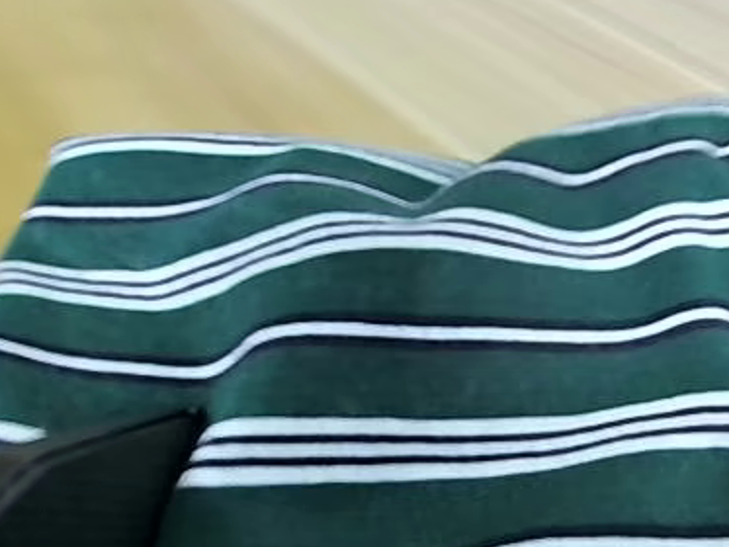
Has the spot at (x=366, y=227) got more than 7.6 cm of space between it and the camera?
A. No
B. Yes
B
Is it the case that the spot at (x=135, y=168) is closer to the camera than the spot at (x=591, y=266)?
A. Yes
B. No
B
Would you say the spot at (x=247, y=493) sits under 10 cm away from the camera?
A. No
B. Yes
B
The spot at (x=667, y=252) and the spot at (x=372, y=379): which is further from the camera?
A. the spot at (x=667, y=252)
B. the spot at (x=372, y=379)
A
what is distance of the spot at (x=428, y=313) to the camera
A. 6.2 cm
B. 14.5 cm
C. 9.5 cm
C
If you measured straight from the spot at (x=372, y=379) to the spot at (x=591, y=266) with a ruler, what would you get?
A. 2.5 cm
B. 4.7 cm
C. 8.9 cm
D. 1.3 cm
B
